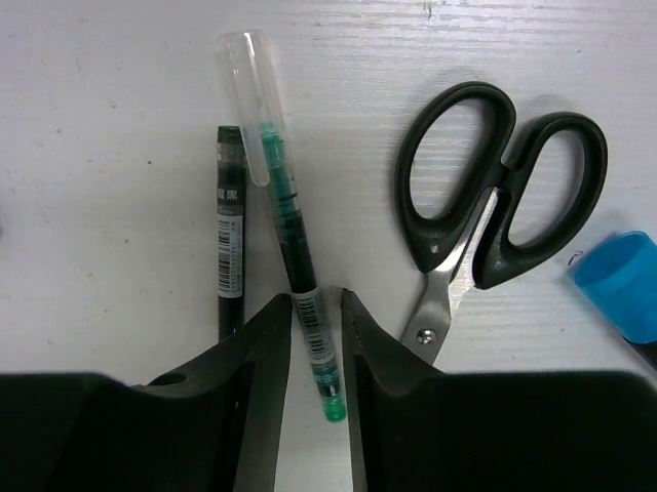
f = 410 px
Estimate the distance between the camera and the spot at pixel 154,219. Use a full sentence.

The z-distance from the camera to the spot at pixel 154,219 is 14 centimeters.

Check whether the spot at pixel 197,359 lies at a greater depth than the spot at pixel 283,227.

Nope.

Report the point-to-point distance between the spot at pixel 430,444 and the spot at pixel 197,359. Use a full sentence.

The actual distance between the spot at pixel 430,444 and the spot at pixel 197,359 is close to 6 centimeters.

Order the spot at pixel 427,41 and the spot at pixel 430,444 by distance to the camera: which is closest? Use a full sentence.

Measured from the camera, the closer of the spot at pixel 427,41 and the spot at pixel 430,444 is the spot at pixel 430,444.

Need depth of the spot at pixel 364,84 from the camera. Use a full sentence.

Seen from the camera, the spot at pixel 364,84 lies at a depth of 13 centimeters.

